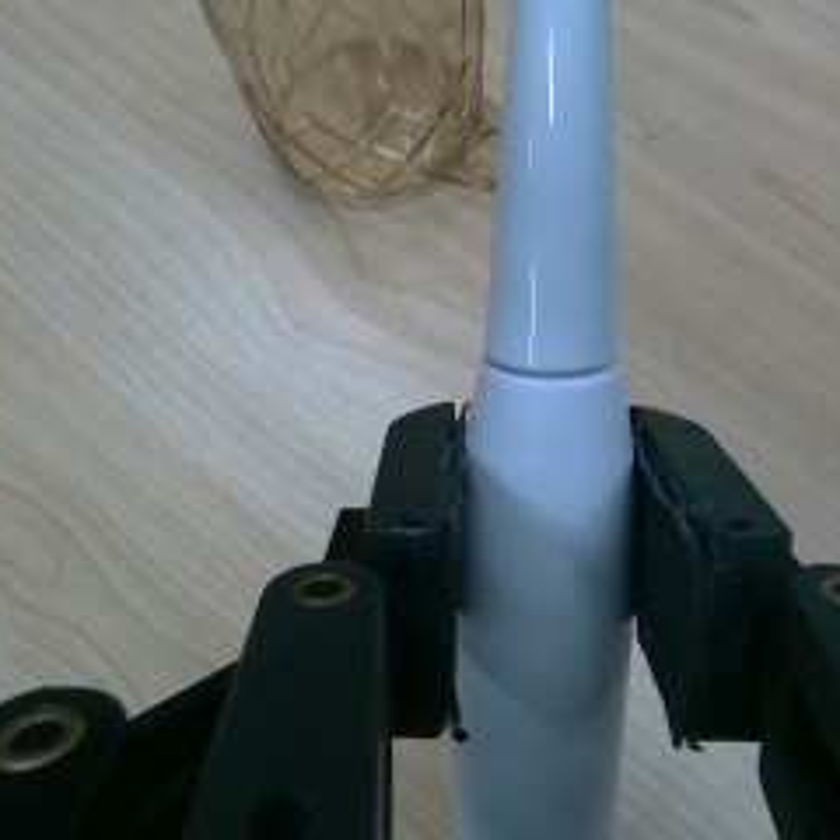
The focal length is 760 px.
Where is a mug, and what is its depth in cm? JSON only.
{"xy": [355, 68], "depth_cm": 19.3}
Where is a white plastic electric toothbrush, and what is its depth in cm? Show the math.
Position in the image: (544, 575)
Endpoints: (471, 418), (625, 422)
Size in pixels = sqrt((625 - 471)^2 + (422 - 418)^2) = 154 px
Real size: about 1.8 cm
Distance from the camera = focal length * real size / size in pixels = 760 * 1.8 / 154 = 8.9 cm
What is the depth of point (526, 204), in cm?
8.3
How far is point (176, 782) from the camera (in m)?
0.06
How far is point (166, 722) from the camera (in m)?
0.06
